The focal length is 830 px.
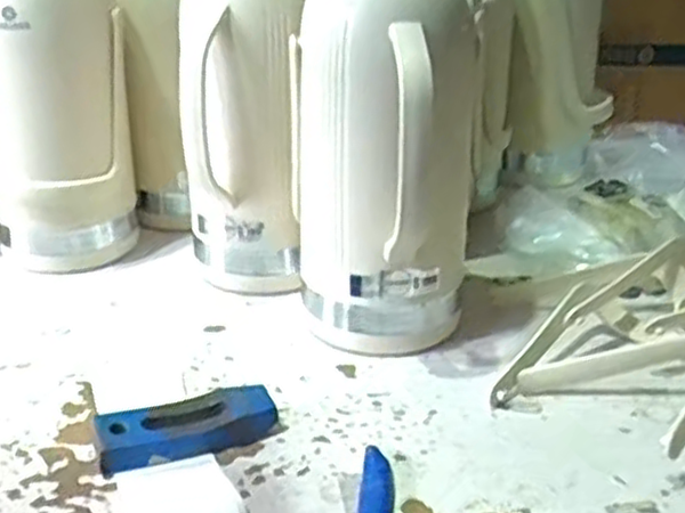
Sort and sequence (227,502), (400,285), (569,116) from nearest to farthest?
(227,502), (400,285), (569,116)

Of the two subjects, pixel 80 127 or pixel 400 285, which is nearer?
pixel 400 285

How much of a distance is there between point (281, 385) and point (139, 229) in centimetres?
37.0

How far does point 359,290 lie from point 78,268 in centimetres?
36.1

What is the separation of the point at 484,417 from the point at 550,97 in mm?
554

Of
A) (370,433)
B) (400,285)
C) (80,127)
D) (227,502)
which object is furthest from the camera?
(80,127)

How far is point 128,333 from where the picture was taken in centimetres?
79.7

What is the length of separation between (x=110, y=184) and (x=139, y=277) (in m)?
0.109

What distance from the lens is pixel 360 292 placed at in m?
0.749

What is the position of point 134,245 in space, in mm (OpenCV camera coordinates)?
(-245, -13, 969)

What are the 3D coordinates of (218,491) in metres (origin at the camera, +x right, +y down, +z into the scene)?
(-0.085, 0.162, 0.571)

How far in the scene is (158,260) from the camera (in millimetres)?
932

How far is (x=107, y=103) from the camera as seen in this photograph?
87.1 centimetres

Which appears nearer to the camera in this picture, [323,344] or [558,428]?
[558,428]

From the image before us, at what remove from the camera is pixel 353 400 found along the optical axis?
69.4 centimetres

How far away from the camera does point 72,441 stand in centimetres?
64.1

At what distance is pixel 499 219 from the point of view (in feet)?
3.293

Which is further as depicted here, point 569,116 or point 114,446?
point 569,116

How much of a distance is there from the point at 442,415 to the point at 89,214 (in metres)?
0.461

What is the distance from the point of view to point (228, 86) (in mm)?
772

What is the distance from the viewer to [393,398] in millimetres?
695

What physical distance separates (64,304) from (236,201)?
8.09 inches

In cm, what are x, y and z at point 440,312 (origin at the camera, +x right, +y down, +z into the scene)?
(8.9, 5.2, 75.9)
